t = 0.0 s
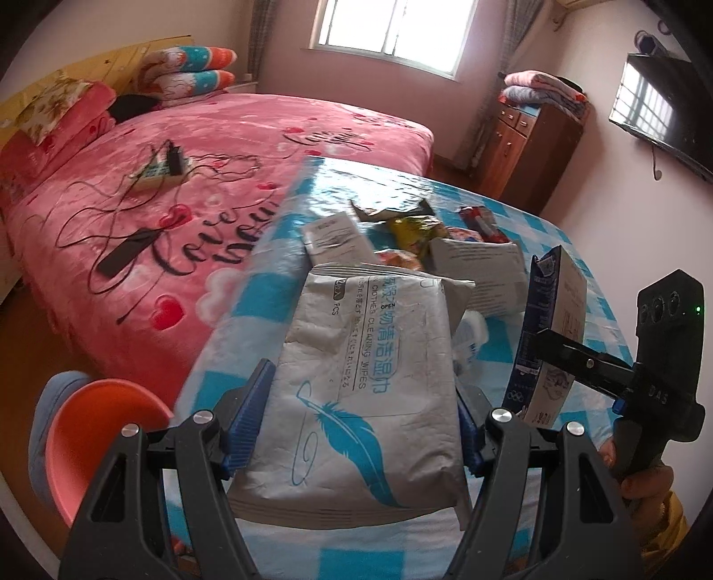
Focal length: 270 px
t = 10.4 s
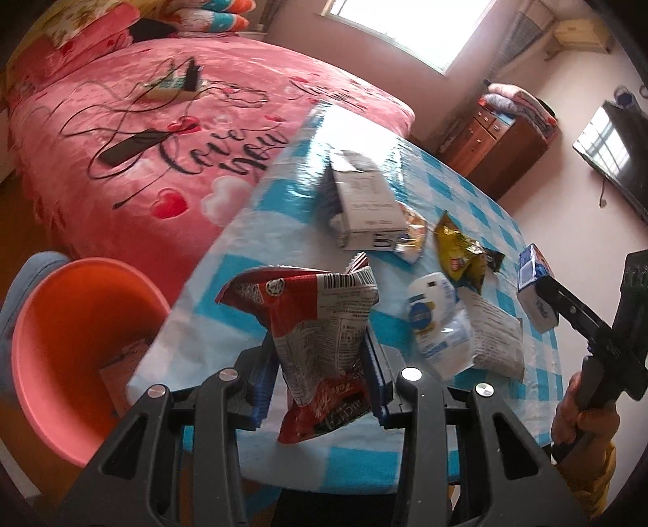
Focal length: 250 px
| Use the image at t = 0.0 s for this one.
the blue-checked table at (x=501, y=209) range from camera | 50 centimetres. |
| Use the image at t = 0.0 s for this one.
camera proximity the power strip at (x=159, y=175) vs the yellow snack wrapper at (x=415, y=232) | The yellow snack wrapper. |
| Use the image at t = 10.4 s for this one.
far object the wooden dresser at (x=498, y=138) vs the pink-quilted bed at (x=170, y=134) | The wooden dresser. |
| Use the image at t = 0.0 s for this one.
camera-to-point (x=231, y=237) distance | 44 centimetres. |
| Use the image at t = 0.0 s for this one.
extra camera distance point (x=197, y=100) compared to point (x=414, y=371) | 122 centimetres. |
